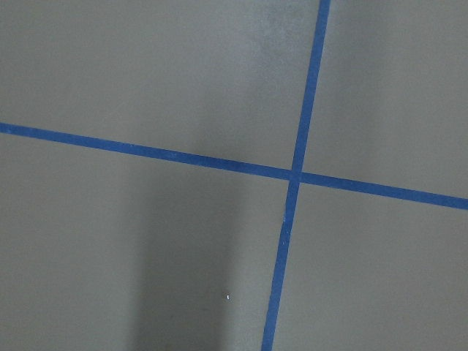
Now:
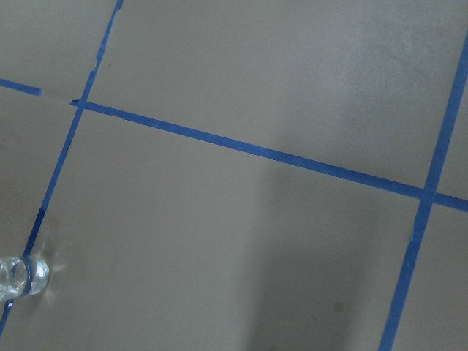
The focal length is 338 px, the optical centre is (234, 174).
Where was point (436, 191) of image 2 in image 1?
[302, 171]
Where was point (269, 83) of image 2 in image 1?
[130, 73]
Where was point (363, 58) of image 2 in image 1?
[223, 41]
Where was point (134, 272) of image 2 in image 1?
[7, 298]
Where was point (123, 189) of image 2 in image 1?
out of view
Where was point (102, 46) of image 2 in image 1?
out of view
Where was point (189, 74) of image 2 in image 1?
[38, 67]
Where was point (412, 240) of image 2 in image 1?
[284, 220]
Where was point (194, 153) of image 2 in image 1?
[57, 157]
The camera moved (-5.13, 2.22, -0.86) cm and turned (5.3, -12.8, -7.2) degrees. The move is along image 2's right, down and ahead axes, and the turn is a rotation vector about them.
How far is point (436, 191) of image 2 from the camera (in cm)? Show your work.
Match in image 1: (302, 171)
Lens distortion: small
Corrected for the turn = (302, 171) rotated by (-5.3, 12.8, 7.2) degrees = (384, 218)
Shift in x = 384 − 436 = -52 px
Pixels from centre = 384 − 234 = 150 px
Depth = (focal length × move right − pixels from centre × move ahead) / shift = (338 × (-5.13) − 150 × (-0.86)) / (-52) = (-1733.94 − (-129)) / (-52) = -1604.94 / (-52) = 30.9 cm
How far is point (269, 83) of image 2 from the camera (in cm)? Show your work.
Match in image 1: (130, 73)
Lens distortion: small
Corrected for the turn = (130, 73) rotated by (-5.3, 12.8, 7.2) degrees = (220, 103)
Shift in x = 220 − 269 = -49 px
Pixels from centre = 220 − 234 = -14 px
Depth = (focal length × move right − pixels from centre × move ahead) / shift = (338 × (-5.13) − (-14) × (-0.86)) / (-49) = (-1733.94 − 12.04) / (-49) = -1745.98 / (-49) = 35.6 cm
